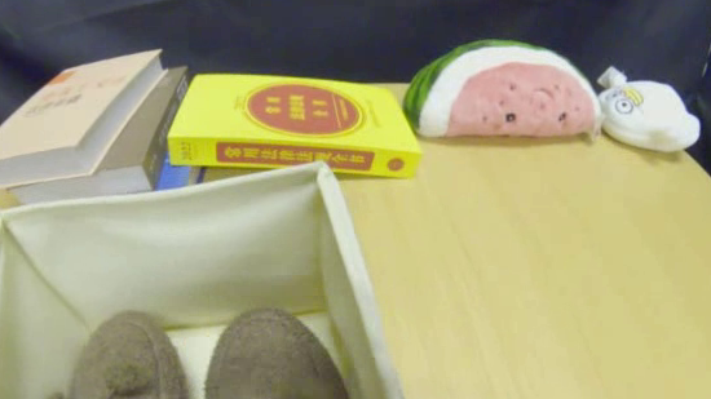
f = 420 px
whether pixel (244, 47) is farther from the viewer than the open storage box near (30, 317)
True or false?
true
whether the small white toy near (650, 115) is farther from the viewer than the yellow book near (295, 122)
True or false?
true
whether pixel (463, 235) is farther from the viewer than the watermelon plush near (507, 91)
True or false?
false
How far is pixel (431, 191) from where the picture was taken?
Around 0.453 m.
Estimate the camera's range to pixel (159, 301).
Roughly 0.244 m from the viewpoint.
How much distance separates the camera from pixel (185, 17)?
I'd say 0.624 m.
